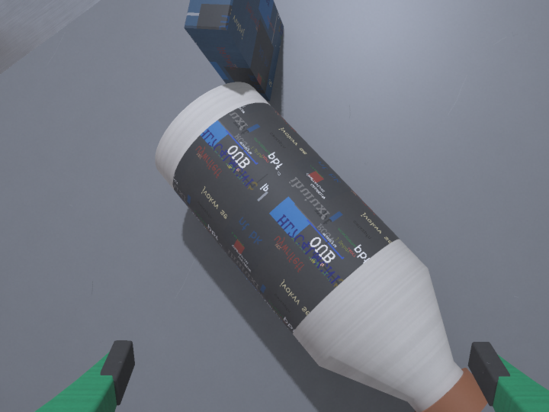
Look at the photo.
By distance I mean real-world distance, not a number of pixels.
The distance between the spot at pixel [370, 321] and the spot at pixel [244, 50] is 0.135 meters.
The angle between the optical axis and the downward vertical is 17°.
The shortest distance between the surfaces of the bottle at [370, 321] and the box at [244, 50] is 0.006 meters.
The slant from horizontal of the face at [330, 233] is 21°.
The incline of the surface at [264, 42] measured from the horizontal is 90°.
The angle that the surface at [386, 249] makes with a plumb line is 43°.
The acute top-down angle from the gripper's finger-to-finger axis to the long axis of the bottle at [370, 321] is 49°.
